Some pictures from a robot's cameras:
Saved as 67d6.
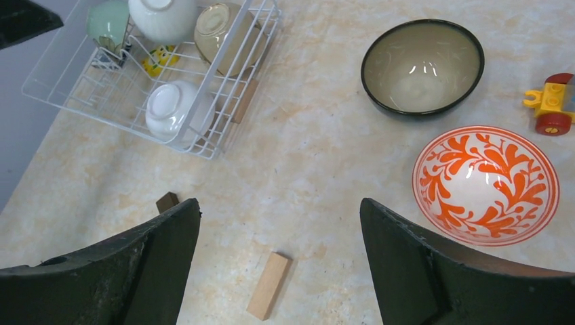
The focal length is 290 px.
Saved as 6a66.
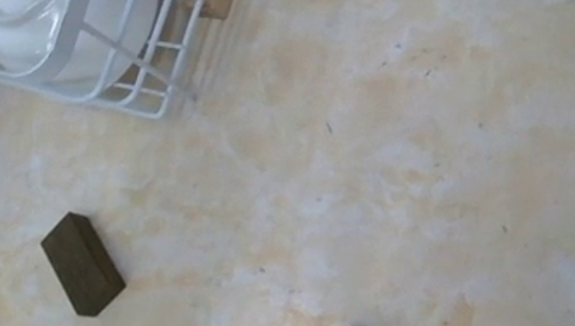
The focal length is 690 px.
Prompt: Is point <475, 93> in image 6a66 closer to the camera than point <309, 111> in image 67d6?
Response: yes

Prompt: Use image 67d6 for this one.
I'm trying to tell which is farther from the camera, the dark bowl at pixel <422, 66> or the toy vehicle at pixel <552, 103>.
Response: the dark bowl

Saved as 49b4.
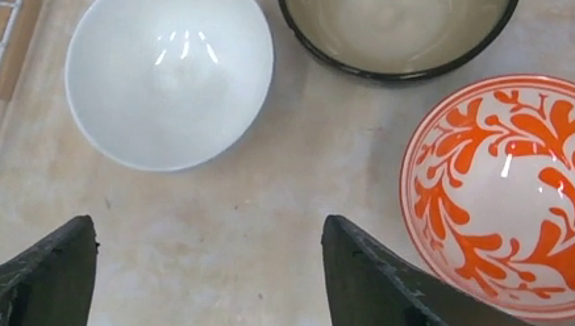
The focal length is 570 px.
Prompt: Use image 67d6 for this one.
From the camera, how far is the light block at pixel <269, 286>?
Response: 0.346 metres

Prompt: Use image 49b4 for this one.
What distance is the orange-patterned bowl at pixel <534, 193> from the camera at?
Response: 0.319 metres

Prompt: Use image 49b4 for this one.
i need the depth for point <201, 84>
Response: 0.359 metres

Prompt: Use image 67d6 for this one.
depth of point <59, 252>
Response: 0.510 metres

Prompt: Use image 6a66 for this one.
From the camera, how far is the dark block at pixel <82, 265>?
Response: 0.423 metres

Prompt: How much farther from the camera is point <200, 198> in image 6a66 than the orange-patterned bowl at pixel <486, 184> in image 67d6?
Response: 0.107 metres

